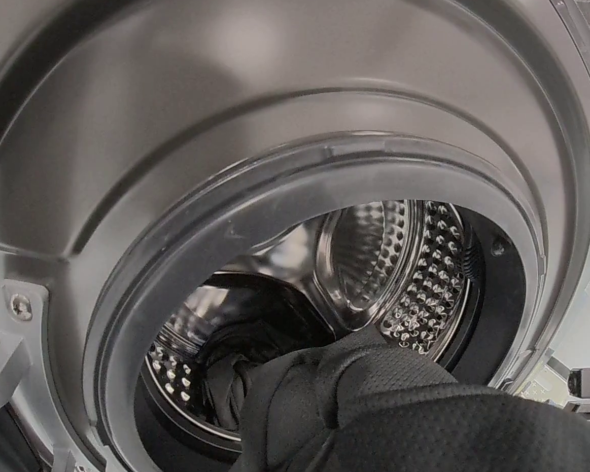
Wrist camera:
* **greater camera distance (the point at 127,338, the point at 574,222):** The point at 574,222.
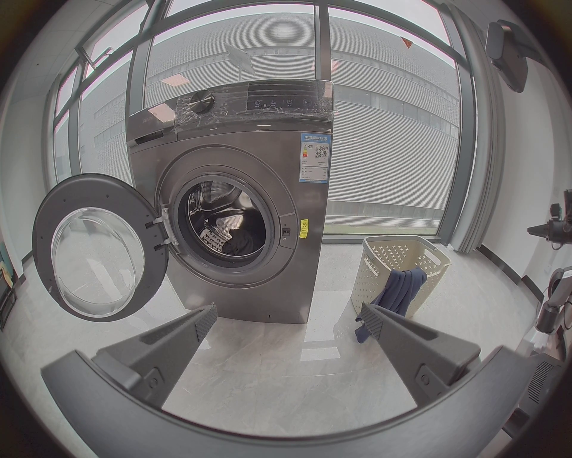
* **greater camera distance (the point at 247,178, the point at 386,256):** The point at 386,256.
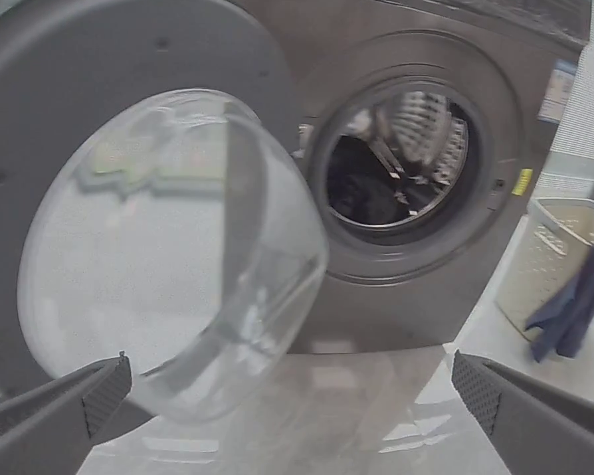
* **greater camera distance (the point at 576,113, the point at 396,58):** The point at 576,113.
